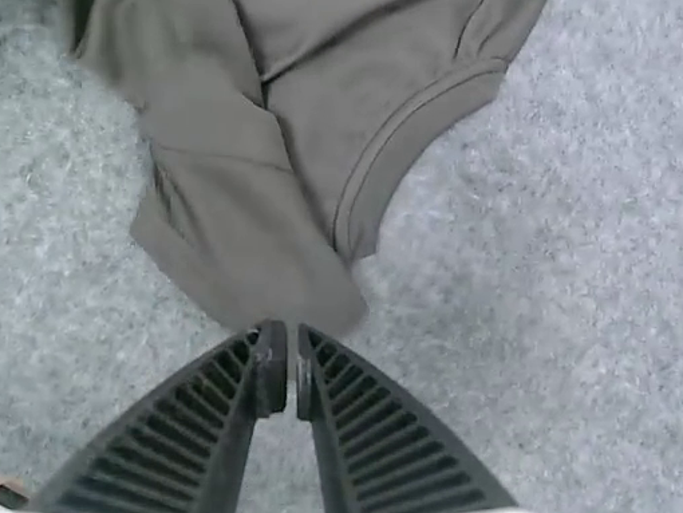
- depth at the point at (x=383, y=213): 312 mm
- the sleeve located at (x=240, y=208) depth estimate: 287 mm
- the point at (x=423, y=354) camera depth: 319 mm
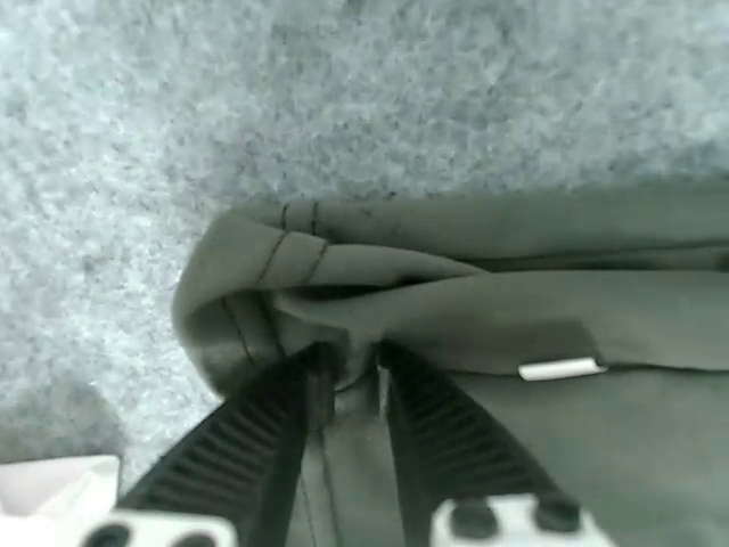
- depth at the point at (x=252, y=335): 122 mm
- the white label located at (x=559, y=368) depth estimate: 118 mm
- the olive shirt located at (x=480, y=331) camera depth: 116 mm
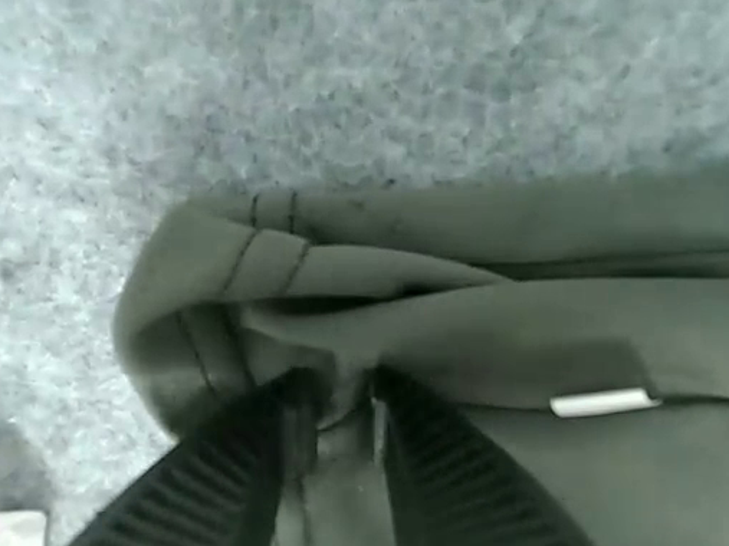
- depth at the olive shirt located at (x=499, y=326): 119 mm
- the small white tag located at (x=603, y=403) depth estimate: 127 mm
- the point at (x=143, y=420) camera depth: 139 mm
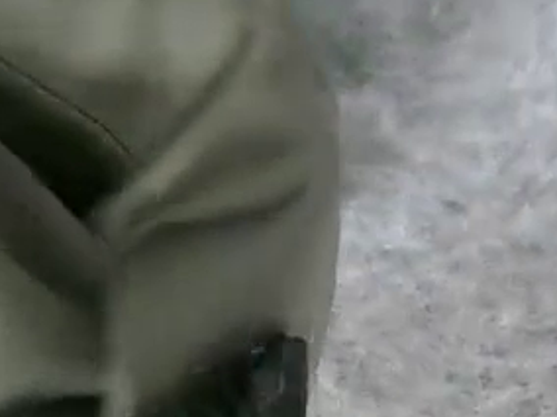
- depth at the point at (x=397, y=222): 182 mm
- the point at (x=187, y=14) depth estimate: 149 mm
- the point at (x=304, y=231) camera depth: 160 mm
